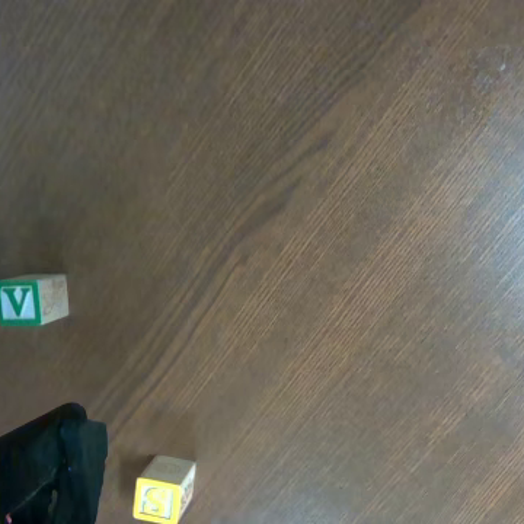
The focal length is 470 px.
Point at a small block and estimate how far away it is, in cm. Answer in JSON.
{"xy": [168, 479], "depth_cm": 31.5}
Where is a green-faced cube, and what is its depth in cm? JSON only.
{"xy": [31, 296], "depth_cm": 30.3}
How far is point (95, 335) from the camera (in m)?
0.334
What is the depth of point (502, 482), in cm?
32.4
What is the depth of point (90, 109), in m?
0.317
